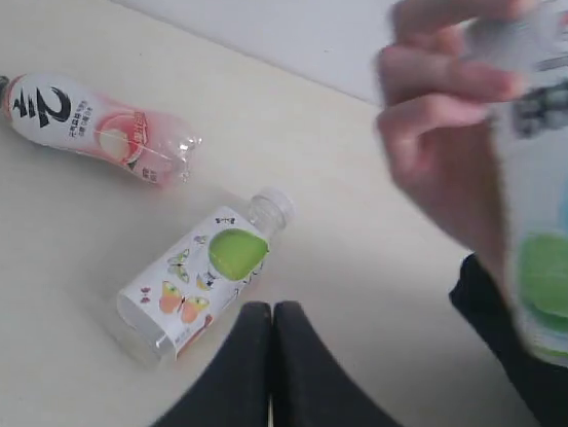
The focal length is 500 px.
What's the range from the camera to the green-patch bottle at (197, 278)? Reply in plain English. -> About 14.8 in.
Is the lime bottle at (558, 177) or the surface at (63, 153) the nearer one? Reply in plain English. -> Going with the lime bottle at (558, 177).
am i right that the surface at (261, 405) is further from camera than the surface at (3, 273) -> No.
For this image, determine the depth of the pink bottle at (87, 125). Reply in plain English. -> It's 17.4 in away.
